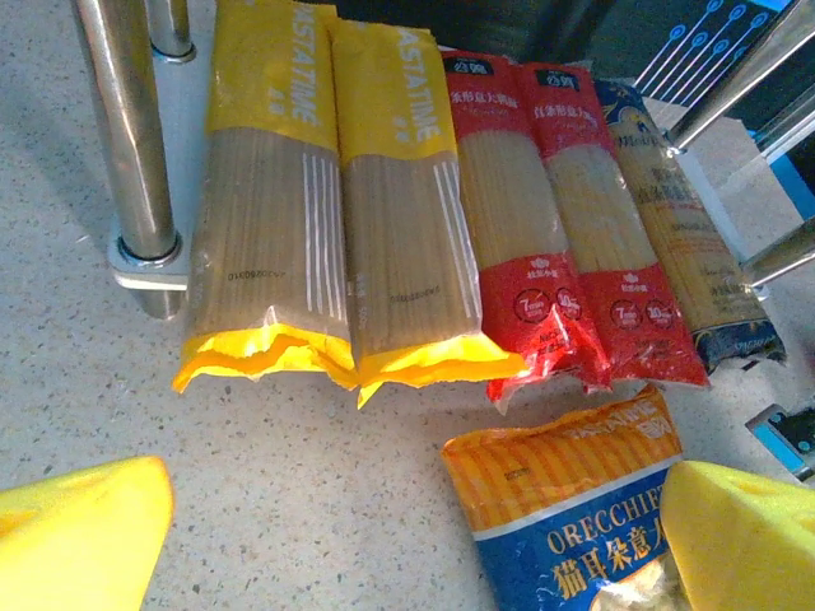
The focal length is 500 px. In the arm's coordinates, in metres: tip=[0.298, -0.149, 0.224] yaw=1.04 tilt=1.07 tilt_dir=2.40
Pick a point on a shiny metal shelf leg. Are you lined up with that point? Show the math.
Shiny metal shelf leg: pixel (111, 26)
Where the gripper would land if it went straight down: (271, 567)
Error right in the picture ≈ -0.094 m
Error up in the picture ≈ 0.132 m
Picture right, in the arm's axes = (cos(yaw), sin(yaw)) = (cos(1.04), sin(1.04)) = (0.506, 0.862)
Picture up, in the arm's axes = (-sin(yaw), cos(yaw)) = (-0.862, 0.506)
Move = error right · picture right + error up · picture up = -0.094 · (0.506, 0.862) + 0.132 · (-0.862, 0.506) = (-0.161, -0.014) m
Target = tip + move = (0.298, -0.149) + (-0.161, -0.014) = (0.137, -0.163) m
Length of the move = √((-0.161)² + (-0.014)²) = 0.162 m
Lined up (within 0.02 m)? 0.162 ≥ 0.02, so no
